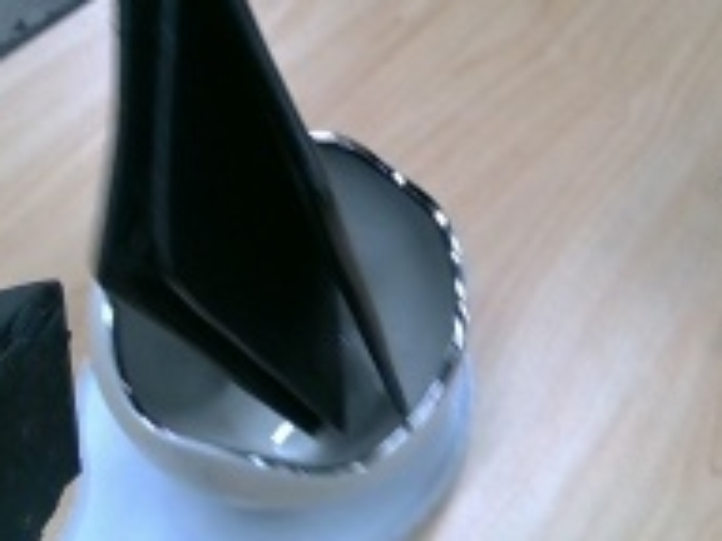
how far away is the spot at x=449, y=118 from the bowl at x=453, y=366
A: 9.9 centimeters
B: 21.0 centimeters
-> B
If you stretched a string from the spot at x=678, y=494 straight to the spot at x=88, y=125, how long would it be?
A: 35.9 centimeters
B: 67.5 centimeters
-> A
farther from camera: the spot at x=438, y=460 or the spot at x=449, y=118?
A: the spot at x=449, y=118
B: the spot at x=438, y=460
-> A
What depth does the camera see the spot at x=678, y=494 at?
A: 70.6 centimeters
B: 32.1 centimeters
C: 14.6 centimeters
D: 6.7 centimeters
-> B
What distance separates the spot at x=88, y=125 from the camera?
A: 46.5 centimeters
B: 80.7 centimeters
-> A
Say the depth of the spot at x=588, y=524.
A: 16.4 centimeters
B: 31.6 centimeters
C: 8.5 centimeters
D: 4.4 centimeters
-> B
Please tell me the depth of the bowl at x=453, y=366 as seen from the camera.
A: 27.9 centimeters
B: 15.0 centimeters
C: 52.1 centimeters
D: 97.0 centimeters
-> A
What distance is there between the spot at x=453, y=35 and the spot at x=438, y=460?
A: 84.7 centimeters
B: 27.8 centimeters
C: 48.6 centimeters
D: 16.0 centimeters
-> B
